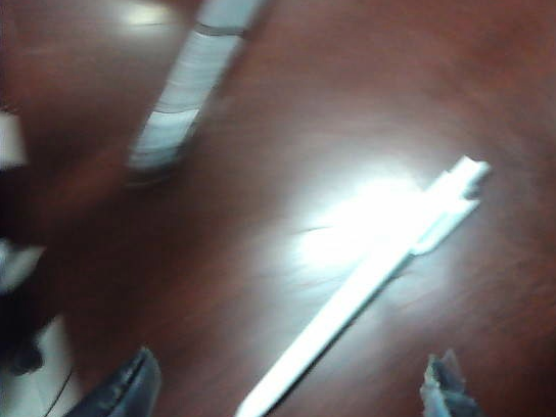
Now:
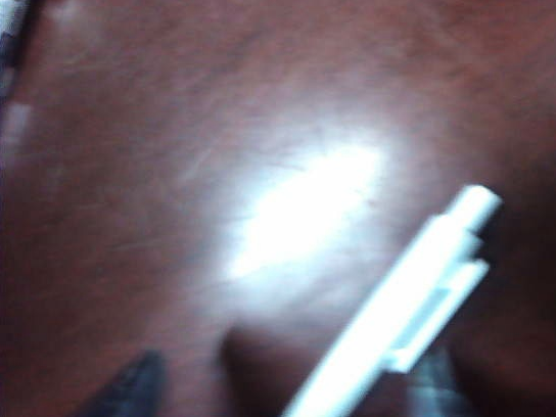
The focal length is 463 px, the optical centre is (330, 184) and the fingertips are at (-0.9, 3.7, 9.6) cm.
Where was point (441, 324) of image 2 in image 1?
[444, 232]
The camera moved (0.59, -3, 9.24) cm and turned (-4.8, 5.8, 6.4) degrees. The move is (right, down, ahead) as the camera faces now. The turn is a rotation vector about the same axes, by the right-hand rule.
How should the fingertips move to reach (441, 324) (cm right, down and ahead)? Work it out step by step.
Same point in image 1: (444, 232)
Lens distortion: small
Corrected for the turn = (444, 232) rotated by (4.8, -5.8, -6.4) degrees = (397, 182)
Disparity in y = 182 − 324 = -142 px
Pixels from centre = 182 − 184 = -2 px
Depth = (focal length × move down − pixels from centre × move ahead) / disparity = (463 × (-3) − (-2) × 9.24) / (-142) = (-1389 − (-18.48)) / (-142) = -1370.52 / (-142) = 9.7 cm
Right of the camera = (x − centre x) × depth / focal length = (441 − 330) × 9.7 / 463 = 2.3 cm
Down from the camera = (y − centre y) × depth / focal length = (324 − 184) × 9.7 / 463 = 2.9 cm
Offset = (right, down, depth) − fingertips = (2.3, 2.9, 9.7) − (-0.9, 3.7, 9.6) = (3.2, -0.8, 0.1) cm
Between the fingers? maybe
